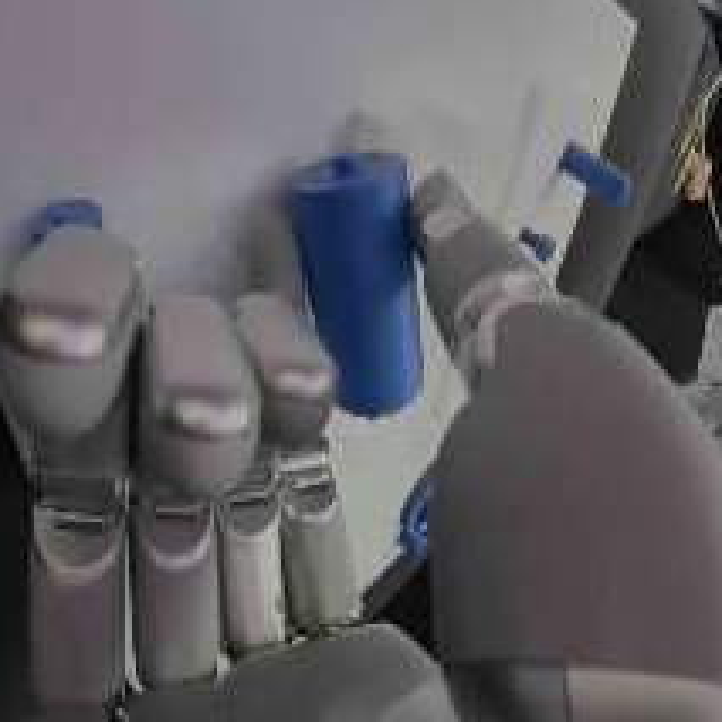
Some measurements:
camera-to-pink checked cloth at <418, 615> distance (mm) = not in view
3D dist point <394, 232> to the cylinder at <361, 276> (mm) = 14
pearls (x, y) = pearls not visible
